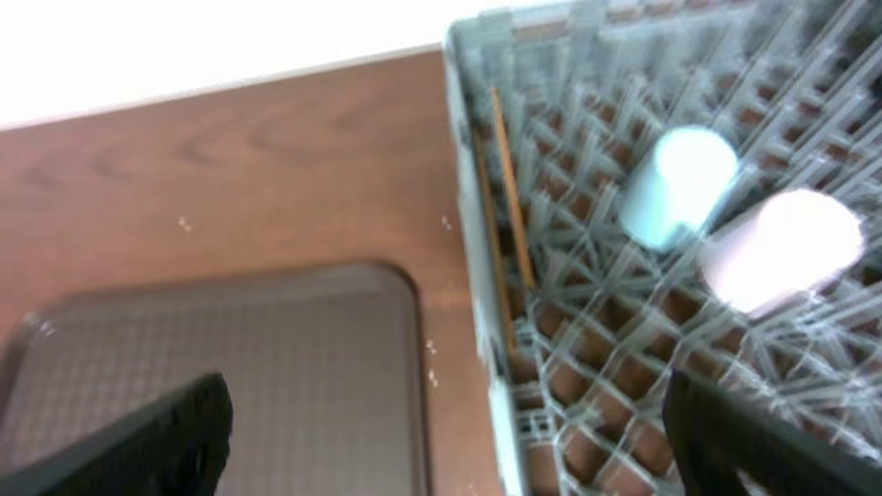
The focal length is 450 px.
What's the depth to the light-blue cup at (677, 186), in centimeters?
32.3 cm.

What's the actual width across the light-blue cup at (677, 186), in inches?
About 2.6 in.

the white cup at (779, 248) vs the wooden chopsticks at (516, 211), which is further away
That's the wooden chopsticks.

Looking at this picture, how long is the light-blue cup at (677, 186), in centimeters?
About 10.2 cm.

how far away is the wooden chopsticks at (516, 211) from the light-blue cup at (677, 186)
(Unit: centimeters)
About 14.3 cm, straight-line.

